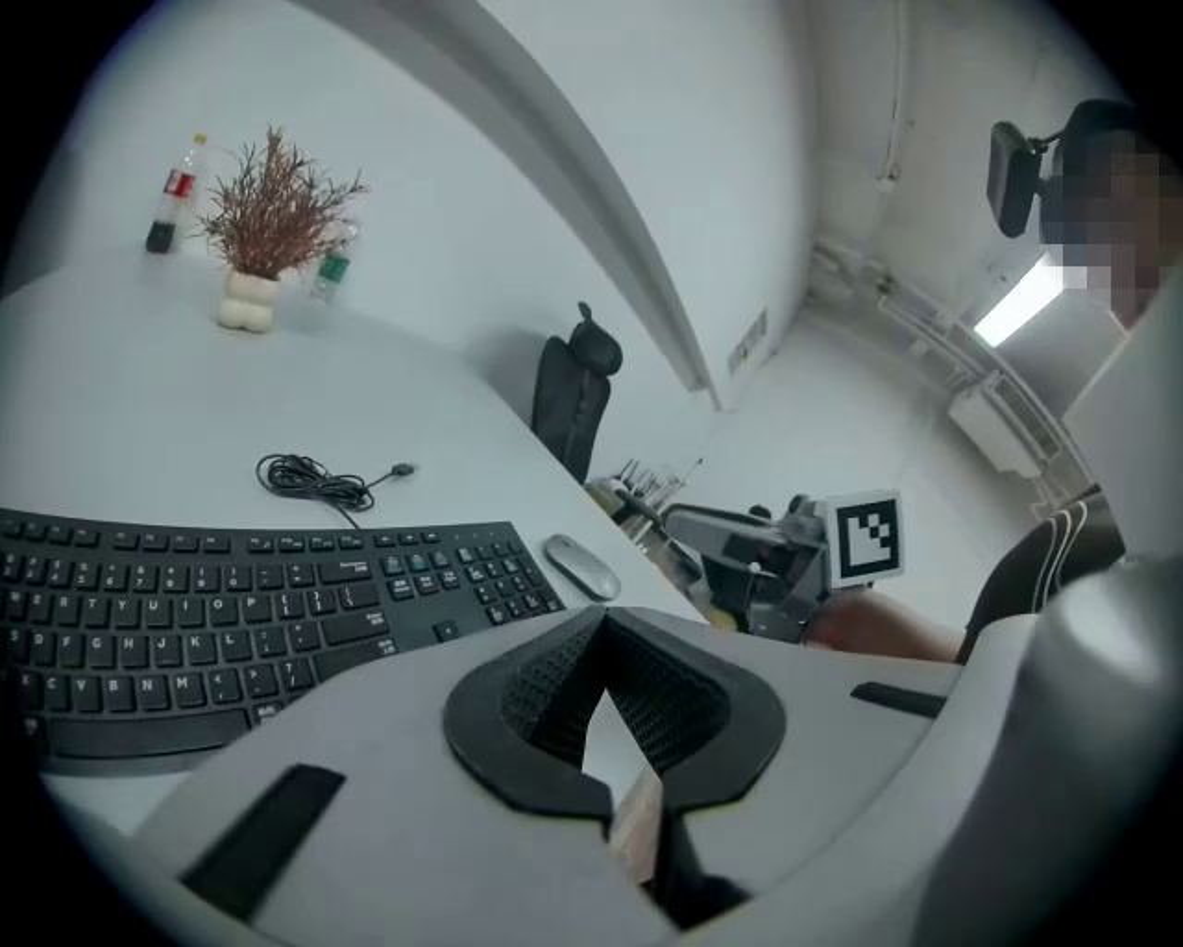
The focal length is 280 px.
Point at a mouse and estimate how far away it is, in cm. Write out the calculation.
Position in the image: (583, 568)
Edge pixels: (548, 539), (617, 597)
Size in the image = sqrt((617 - 548)**2 + (597 - 539)**2) = 90 px
True size ~ 10.8 cm
Distance = focal length * true size / size in the image = 280 * 10.8 / 90 = 33.6 cm
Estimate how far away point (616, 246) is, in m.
0.914
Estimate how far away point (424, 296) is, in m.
0.641
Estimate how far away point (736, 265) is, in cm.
121.4
